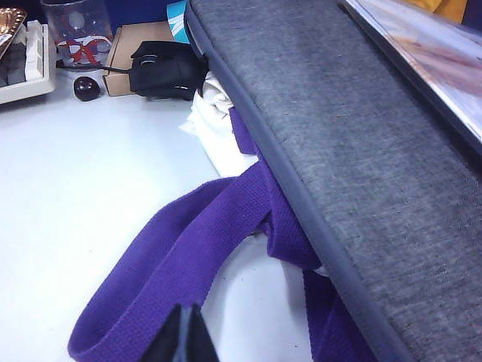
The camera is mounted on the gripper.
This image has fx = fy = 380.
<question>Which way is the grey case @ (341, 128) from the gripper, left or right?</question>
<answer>It's right for the grey case @ (341, 128).</answer>
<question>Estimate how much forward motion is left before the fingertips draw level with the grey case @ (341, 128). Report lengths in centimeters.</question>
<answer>It's 14.1 centimeters.</answer>
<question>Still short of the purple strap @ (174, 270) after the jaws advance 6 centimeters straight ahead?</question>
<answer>Yes.</answer>
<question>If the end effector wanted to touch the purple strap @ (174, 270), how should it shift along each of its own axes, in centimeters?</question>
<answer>You'd move 1.8 centimeters left, 7.6 centimeters down and 8.2 centimeters forward.</answer>
